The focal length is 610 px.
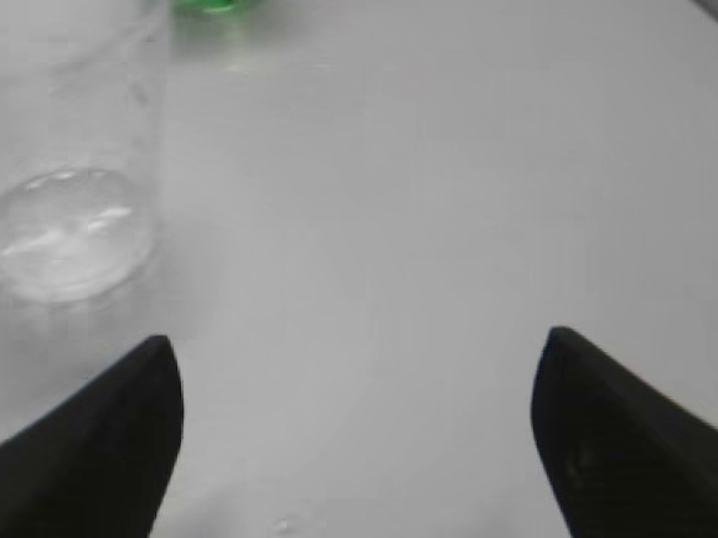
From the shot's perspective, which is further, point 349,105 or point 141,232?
point 349,105

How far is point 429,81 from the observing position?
27.7cm

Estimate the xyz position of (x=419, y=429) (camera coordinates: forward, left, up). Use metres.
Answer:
(0.189, -0.019, -0.050)

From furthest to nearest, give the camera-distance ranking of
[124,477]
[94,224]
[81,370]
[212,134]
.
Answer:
[212,134], [94,224], [81,370], [124,477]

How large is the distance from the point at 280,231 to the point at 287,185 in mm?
22

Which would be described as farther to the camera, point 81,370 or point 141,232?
point 141,232

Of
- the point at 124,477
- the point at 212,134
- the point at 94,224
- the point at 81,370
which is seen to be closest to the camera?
the point at 124,477

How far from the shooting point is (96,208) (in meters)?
0.215

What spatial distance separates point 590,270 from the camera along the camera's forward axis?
0.759 feet

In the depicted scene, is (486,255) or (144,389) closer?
(144,389)

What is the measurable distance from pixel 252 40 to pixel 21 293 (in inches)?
5.88

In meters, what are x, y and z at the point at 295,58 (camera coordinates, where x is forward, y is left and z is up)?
(0.272, 0.028, 0.094)

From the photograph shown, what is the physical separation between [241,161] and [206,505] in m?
0.125

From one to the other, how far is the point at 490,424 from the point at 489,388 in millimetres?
12

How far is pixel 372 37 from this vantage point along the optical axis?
11.34 inches

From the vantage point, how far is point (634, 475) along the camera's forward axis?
87 mm

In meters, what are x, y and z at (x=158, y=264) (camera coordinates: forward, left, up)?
(0.207, 0.068, 0.002)

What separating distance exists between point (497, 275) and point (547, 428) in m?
0.112

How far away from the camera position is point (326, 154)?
9.61 inches

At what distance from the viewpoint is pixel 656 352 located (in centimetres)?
21.6

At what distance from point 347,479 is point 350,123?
0.145m

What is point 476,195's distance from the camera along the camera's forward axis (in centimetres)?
24.4

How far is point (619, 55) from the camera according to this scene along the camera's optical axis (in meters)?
0.309
